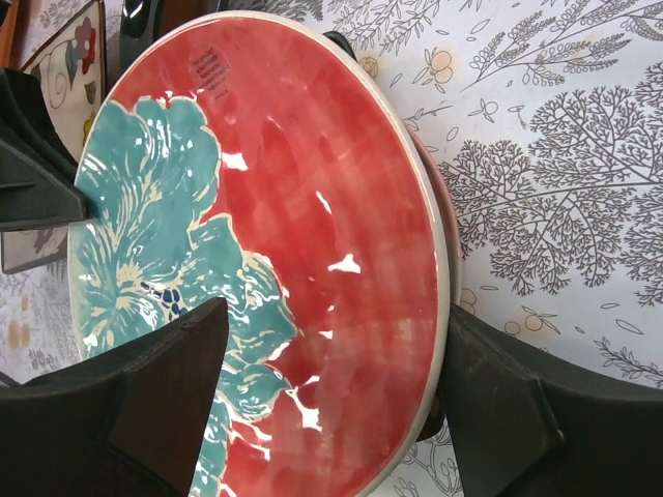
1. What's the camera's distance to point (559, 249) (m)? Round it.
It's about 0.17 metres away.
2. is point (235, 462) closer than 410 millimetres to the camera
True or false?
True
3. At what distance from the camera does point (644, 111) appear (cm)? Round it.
15 centimetres, roughly.
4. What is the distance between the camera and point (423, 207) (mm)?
118 millimetres or so.
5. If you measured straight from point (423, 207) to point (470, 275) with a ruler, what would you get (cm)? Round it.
Estimated: 8 centimetres.
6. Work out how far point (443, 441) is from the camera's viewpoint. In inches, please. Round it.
About 8 inches.
